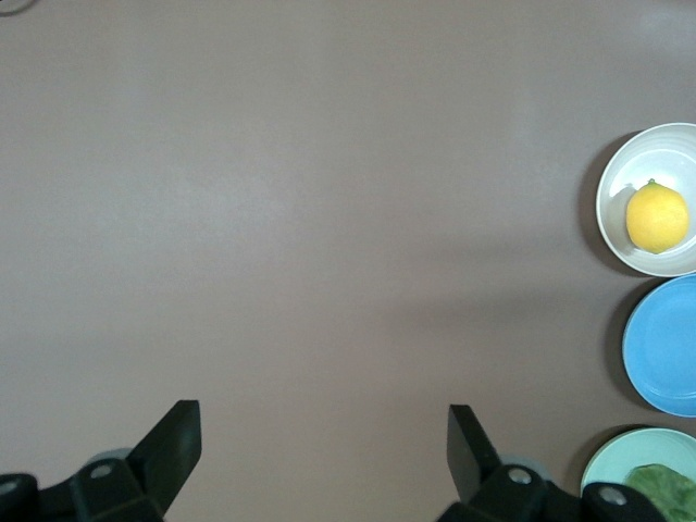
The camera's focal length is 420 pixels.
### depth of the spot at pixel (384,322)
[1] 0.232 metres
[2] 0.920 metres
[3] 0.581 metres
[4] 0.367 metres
3

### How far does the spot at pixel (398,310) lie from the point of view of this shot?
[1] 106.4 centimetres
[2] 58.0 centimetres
2

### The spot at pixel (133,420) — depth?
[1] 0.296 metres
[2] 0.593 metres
2

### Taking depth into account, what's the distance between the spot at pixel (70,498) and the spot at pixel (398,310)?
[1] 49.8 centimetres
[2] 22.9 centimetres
1

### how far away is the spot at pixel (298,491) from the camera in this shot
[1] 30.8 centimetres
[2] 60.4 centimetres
2

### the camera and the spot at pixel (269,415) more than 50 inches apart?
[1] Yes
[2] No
2

